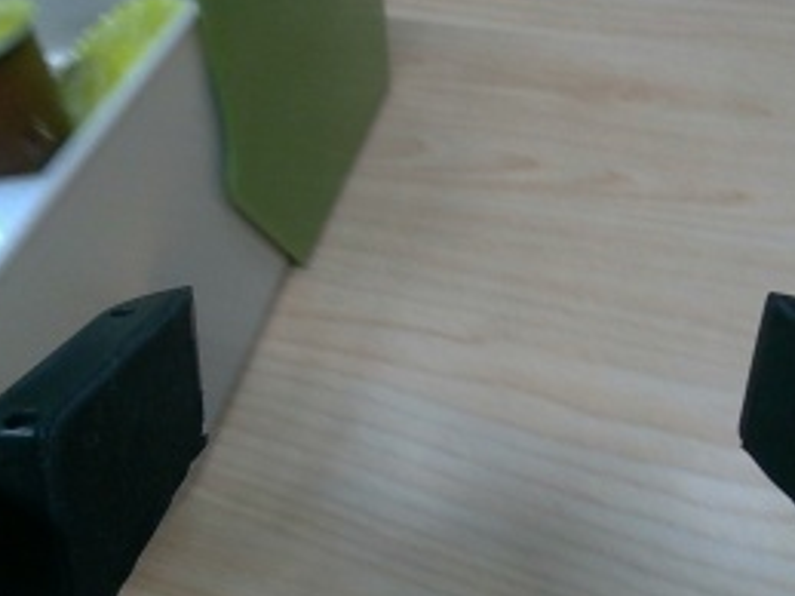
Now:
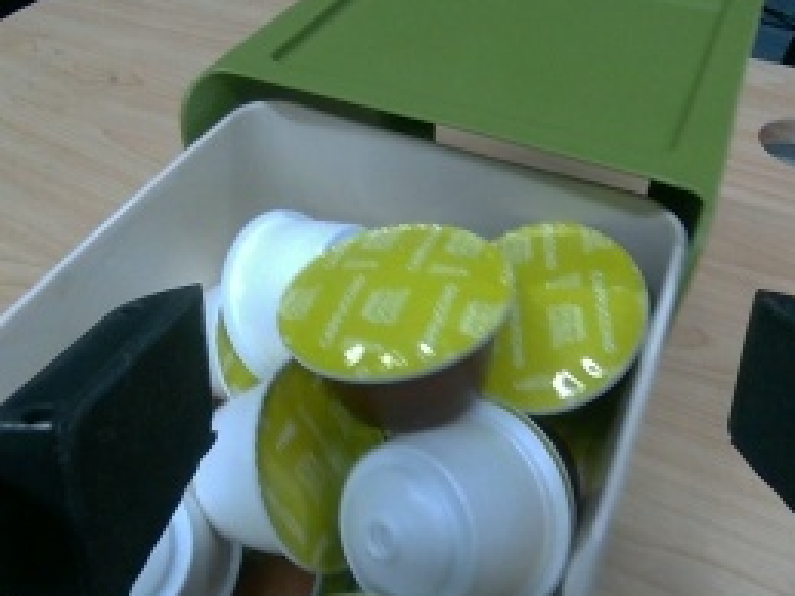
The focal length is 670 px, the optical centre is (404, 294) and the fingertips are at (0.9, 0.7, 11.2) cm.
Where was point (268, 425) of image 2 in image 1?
out of view
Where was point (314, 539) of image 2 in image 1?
out of view
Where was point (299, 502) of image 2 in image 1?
out of view
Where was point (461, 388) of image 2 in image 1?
[9, 137]
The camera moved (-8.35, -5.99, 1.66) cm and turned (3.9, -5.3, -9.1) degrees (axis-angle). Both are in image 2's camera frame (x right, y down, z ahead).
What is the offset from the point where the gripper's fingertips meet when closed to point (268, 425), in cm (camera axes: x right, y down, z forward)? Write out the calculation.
Same point in image 1: out of view, so can't triangulate
Depth ≈ 14.8 cm
Right of the camera = (x - centre x) × depth / focal length = (268 - 404) × 14.8 / 670 = -3.0 cm
Down from the camera = (y - centre y) × depth / focal length = (425 - 294) × 14.8 / 670 = 2.9 cm
Offset = (right, down, depth) - fingertips = (-3.0, 2.9, 14.8) - (0.9, 0.7, 11.2) = (-3.9, 2.2, 3.6) cm
Between the fingers? no
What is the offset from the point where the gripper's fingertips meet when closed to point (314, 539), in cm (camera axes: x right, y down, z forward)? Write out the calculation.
Same point in image 1: out of view, so can't triangulate
Depth ≈ 15.1 cm
Right of the camera = (x - centre x) × depth / focal length = (314 - 404) × 15.1 / 670 = -2.0 cm
Down from the camera = (y - centre y) × depth / focal length = (539 - 294) × 15.1 / 670 = 5.5 cm
Offset = (right, down, depth) - fingertips = (-2.0, 5.5, 15.1) - (0.9, 0.7, 11.2) = (-2.9, 4.8, 3.9) cm
Between the fingers? no
